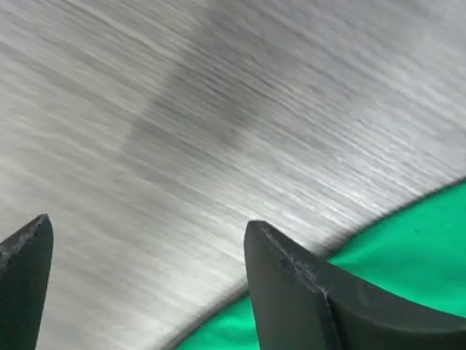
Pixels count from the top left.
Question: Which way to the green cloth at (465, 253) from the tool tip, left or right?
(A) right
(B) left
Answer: A

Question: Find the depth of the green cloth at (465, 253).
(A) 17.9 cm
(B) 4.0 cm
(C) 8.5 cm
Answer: A

